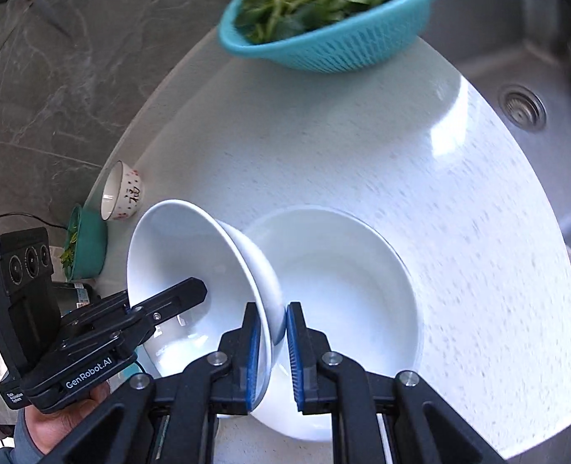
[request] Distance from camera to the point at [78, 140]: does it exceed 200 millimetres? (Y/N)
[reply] Y.
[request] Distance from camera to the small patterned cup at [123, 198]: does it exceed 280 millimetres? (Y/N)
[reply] Y.
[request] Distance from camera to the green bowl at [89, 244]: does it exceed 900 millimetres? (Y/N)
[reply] N.
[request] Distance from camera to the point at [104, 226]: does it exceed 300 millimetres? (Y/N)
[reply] Y.
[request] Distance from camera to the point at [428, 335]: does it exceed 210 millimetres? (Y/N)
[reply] N.
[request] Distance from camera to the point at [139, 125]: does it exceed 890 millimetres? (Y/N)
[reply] N.
